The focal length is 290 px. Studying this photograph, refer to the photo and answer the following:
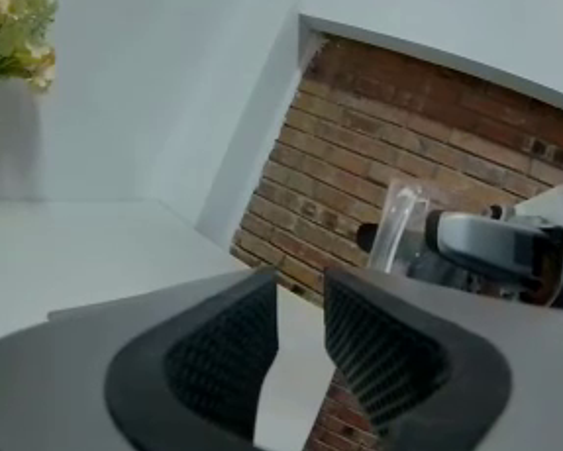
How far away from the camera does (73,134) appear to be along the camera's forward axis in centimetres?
49.8

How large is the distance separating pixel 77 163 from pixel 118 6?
1.057 feet

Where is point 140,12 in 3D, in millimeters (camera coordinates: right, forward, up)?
(-294, 455, 398)

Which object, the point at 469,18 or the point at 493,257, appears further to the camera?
the point at 469,18

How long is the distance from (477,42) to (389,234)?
66.9cm

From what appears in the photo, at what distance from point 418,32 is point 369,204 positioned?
473 mm

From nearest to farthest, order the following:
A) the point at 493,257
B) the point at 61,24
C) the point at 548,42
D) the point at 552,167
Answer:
the point at 493,257, the point at 61,24, the point at 548,42, the point at 552,167

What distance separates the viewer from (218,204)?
0.818 meters

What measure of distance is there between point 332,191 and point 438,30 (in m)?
0.514

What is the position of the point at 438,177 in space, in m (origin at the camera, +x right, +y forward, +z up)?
(0.418, 0.725, 0.111)

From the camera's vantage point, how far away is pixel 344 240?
83.4 centimetres

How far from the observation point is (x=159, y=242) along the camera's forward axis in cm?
62.7

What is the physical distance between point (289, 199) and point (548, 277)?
0.745 metres

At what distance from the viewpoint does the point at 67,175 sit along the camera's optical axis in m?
0.536

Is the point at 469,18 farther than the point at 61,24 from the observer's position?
Yes

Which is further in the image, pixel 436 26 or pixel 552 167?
pixel 552 167

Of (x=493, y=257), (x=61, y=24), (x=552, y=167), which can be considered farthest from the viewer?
(x=552, y=167)

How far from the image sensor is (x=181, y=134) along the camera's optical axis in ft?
2.472

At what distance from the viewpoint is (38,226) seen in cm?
45.1

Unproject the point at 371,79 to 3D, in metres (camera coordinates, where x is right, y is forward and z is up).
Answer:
(0.262, 0.752, 0.412)

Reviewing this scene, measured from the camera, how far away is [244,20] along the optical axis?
0.660 m

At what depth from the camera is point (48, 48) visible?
266mm

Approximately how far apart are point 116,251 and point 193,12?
0.543 metres
